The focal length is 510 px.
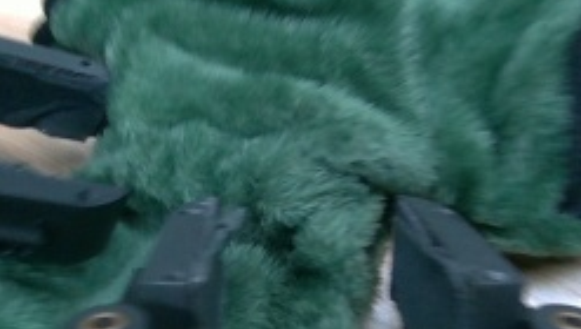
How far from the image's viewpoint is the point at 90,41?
163mm

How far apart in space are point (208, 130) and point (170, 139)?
18mm

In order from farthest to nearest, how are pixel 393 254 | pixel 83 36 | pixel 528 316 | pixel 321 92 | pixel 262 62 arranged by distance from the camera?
pixel 83 36 > pixel 262 62 > pixel 321 92 > pixel 393 254 > pixel 528 316

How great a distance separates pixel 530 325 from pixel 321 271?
0.135ft

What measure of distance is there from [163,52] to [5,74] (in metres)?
0.042

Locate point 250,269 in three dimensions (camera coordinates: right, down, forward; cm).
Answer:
(-0.8, 2.0, 9.8)

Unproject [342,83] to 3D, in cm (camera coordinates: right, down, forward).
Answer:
(1.3, -2.0, 13.2)

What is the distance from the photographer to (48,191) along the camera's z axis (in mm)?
108

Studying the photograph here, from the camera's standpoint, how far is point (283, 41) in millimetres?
135

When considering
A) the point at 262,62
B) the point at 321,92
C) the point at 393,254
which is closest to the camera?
the point at 393,254

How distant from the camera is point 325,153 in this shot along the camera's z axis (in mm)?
103

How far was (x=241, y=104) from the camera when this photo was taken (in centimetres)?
11.7

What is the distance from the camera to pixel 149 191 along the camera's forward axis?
119 millimetres

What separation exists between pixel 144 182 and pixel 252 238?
3.7 centimetres

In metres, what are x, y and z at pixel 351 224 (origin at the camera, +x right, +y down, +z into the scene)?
(0.012, 0.012, 0.098)

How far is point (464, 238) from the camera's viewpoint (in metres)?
0.078

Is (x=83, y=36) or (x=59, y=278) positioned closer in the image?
(x=59, y=278)

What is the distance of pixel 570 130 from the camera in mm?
111

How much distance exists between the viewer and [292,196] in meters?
0.100

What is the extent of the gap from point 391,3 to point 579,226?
2.70 inches

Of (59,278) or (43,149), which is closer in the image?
(59,278)

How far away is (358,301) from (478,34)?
7.1cm

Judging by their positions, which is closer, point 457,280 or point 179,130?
point 457,280
